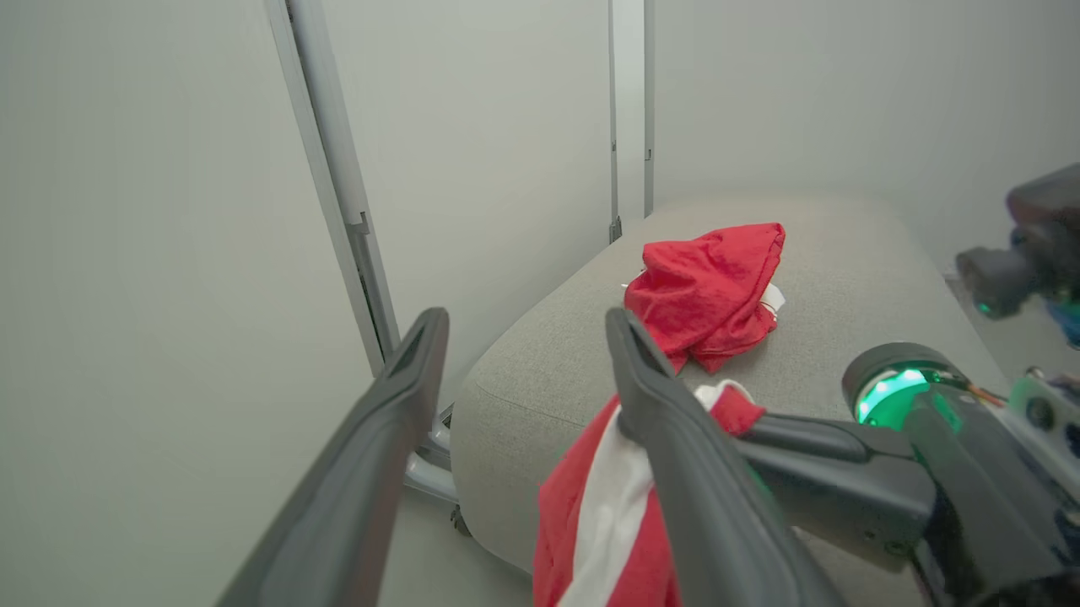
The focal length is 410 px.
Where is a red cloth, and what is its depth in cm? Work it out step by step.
Position in the image: (699, 287)
Opposite edges: (698, 238), (723, 362)
Span in pixels = √((723 − 698)² + (362 − 238)²) = 126 px
Physical span ≈ 13.1 cm
Distance from the camera = focal length × physical span / span in pixels = 410 × 13.1 / 126 = 42.6 cm
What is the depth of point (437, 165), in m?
0.732
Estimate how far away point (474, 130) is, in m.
0.805
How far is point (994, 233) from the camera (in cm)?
103.3
